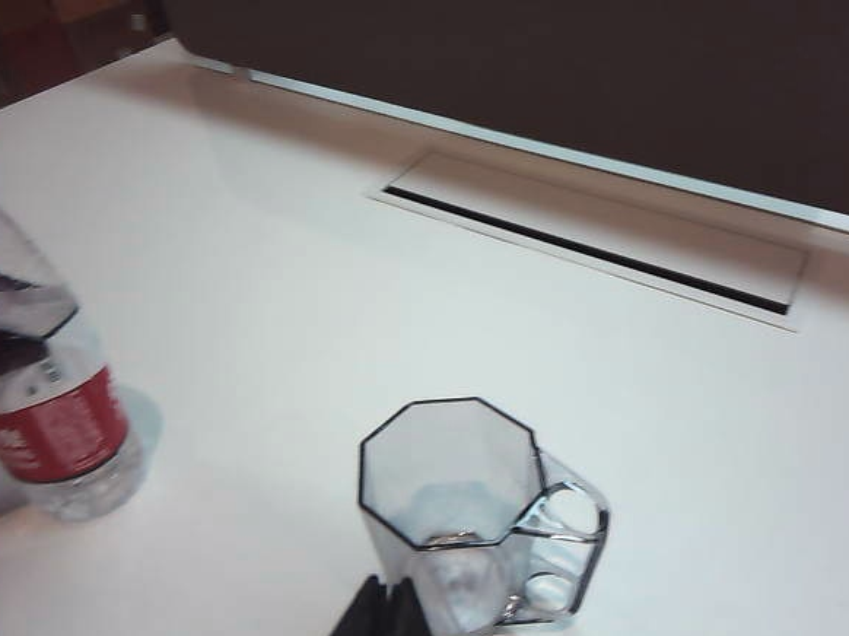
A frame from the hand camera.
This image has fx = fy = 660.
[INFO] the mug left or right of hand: right
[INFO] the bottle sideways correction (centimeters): left: 19
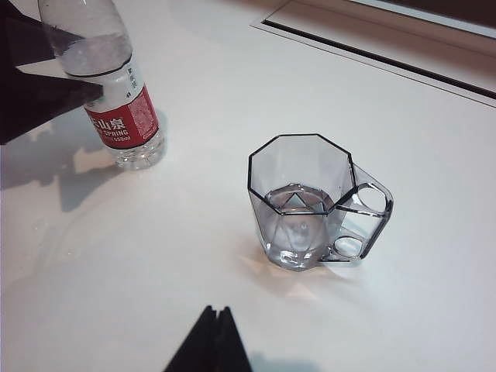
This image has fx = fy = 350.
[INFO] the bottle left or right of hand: left
